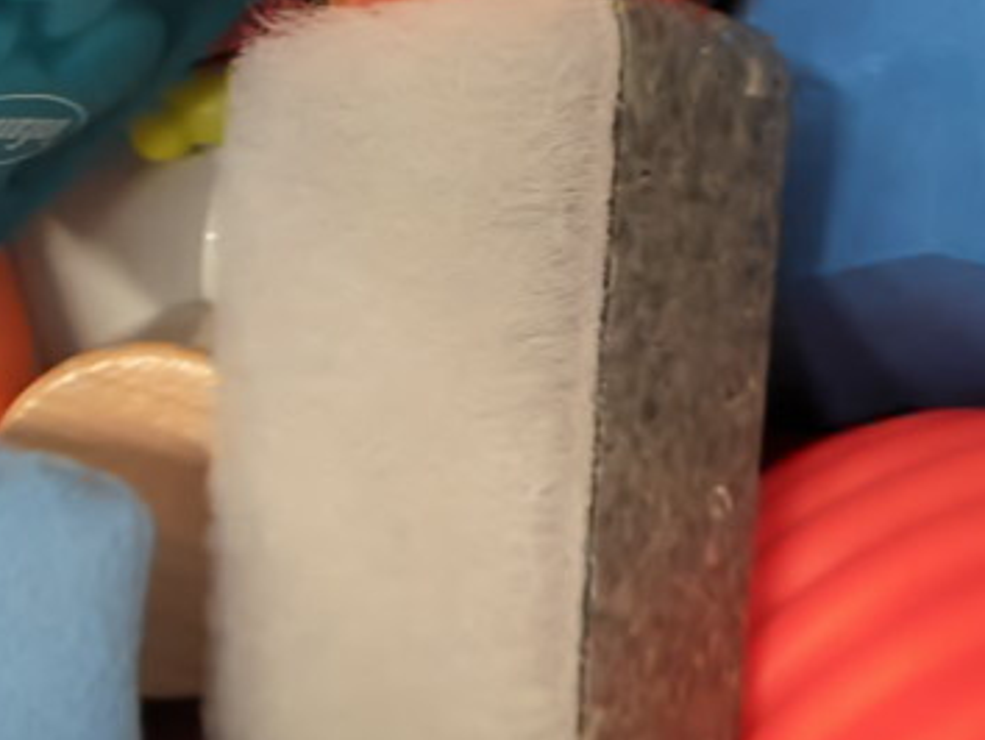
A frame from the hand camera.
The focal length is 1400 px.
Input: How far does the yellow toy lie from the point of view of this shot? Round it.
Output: Relative to the camera, the yellow toy sits at a depth of 17 cm.
